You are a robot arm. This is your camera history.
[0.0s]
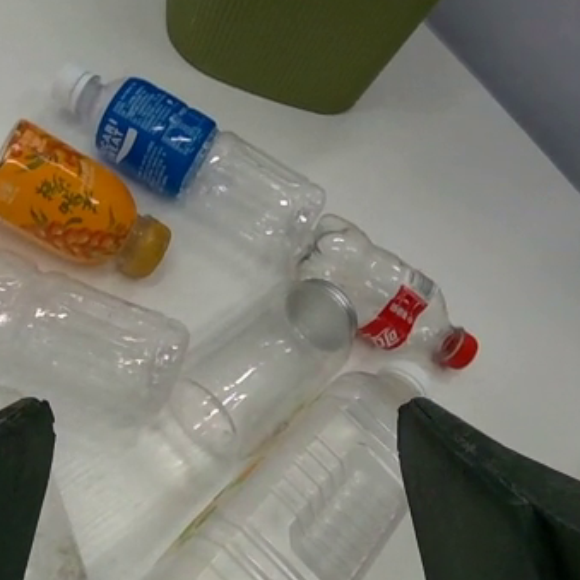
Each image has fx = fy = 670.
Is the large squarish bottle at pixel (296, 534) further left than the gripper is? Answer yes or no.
no
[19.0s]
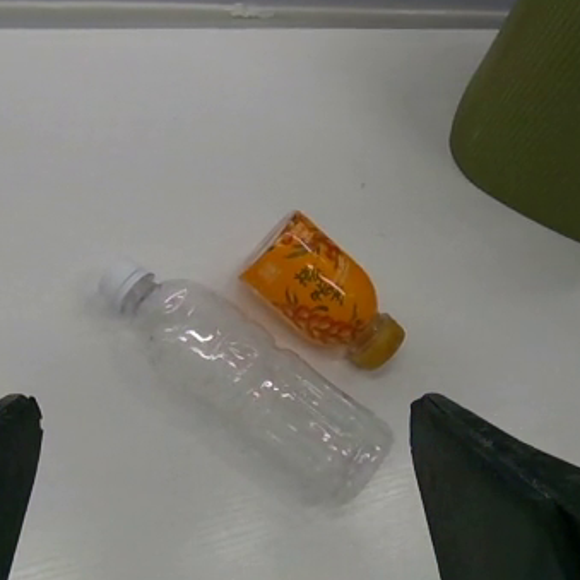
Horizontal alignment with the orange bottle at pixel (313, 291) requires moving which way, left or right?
right
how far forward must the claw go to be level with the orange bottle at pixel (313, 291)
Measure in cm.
21 centimetres
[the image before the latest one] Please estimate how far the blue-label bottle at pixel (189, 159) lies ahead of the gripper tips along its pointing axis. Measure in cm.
30 centimetres
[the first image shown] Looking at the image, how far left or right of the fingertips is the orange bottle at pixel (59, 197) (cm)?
left 11 centimetres
